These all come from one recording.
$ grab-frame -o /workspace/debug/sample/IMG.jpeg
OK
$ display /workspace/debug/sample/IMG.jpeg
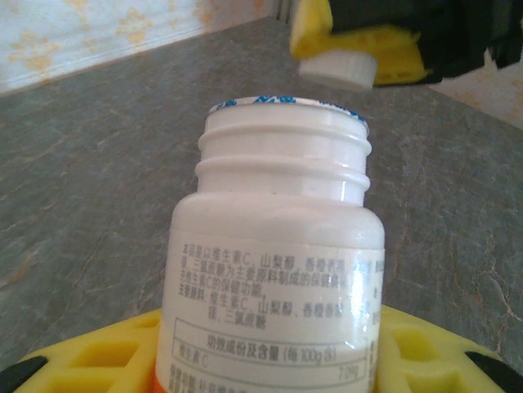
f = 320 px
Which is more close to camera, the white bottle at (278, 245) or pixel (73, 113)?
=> The white bottle at (278, 245)
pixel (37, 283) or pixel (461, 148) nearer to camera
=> Pixel (37, 283)
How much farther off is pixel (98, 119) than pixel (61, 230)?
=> ~4.1 inches
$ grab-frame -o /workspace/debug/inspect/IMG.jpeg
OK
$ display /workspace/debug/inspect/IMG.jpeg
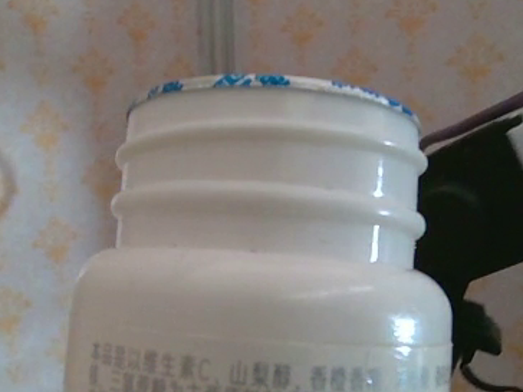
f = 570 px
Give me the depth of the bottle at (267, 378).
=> ~2.0 inches
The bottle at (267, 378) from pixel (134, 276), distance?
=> ~0.7 inches
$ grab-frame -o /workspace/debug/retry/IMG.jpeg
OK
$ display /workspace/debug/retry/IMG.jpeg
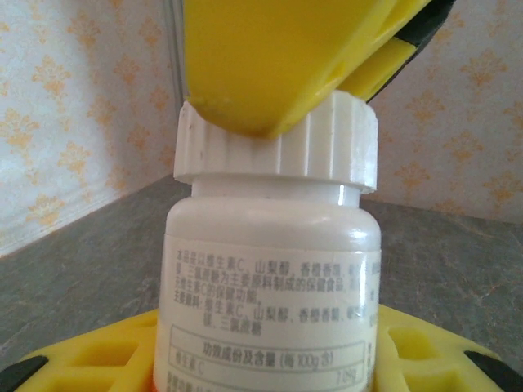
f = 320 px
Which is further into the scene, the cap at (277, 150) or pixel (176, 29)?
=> Pixel (176, 29)
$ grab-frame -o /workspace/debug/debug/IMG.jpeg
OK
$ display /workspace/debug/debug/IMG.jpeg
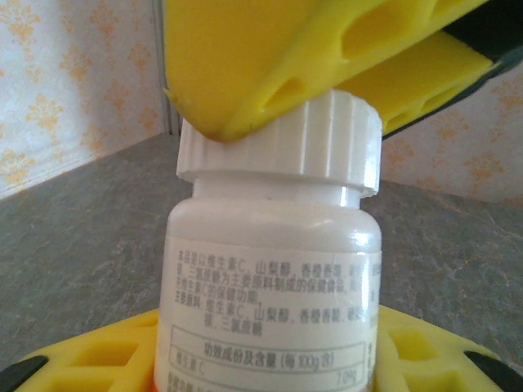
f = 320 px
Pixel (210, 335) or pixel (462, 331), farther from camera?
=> Pixel (462, 331)
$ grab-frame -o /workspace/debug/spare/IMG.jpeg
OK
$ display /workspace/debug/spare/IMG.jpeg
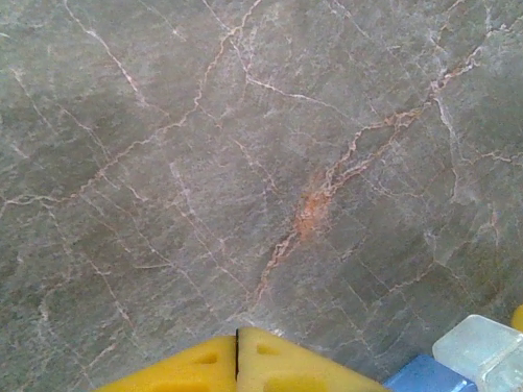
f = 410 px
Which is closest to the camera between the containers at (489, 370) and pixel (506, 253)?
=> The containers at (489, 370)
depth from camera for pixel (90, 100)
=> ~3.9 inches
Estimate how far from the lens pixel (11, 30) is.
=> ~3.5 inches
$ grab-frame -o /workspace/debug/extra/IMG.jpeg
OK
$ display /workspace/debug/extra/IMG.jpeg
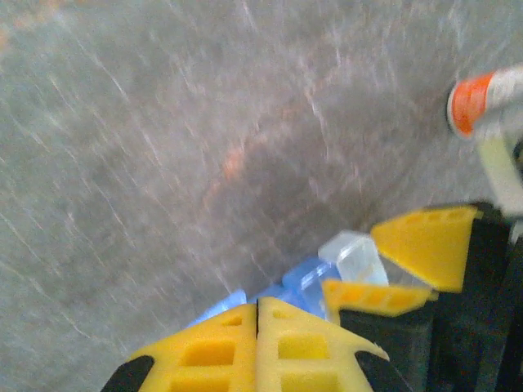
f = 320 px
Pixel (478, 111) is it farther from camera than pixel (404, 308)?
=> Yep
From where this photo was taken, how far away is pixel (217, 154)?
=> ~6.6 inches
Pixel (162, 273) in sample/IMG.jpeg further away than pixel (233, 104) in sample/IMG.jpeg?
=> Yep
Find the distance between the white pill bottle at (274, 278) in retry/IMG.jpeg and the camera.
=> ~2.0 inches
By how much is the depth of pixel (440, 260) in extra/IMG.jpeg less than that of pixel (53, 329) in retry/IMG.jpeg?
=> 5.3 inches
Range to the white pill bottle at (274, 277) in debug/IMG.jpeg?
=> ~2.0 inches
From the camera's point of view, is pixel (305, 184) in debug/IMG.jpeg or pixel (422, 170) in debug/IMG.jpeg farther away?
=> Pixel (422, 170) in debug/IMG.jpeg
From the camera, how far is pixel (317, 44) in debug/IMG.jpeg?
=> ~1.6 inches
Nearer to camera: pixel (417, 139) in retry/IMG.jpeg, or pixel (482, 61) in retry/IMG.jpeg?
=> Pixel (482, 61) in retry/IMG.jpeg
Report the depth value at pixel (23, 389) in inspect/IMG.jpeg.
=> ~23.1 inches
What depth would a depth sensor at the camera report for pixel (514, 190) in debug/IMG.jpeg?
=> ~21.1 inches
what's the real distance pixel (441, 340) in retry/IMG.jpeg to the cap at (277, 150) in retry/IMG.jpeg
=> ~2.0 inches
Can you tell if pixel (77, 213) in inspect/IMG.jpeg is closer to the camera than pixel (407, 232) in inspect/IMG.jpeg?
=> Nope
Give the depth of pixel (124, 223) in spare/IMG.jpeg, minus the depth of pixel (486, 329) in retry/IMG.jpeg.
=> -8.1 inches
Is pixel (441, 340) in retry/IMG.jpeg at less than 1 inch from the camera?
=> Nope
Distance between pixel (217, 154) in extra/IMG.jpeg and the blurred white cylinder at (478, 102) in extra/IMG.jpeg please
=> ~7.4 inches
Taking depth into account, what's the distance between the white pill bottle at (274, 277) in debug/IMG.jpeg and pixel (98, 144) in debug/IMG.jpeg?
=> ~24.2 inches
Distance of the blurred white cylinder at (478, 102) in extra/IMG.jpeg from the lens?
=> ~8.7 inches
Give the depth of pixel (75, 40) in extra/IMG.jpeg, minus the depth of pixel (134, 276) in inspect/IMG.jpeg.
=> 3.2 inches
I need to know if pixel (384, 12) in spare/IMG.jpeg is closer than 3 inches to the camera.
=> Nope
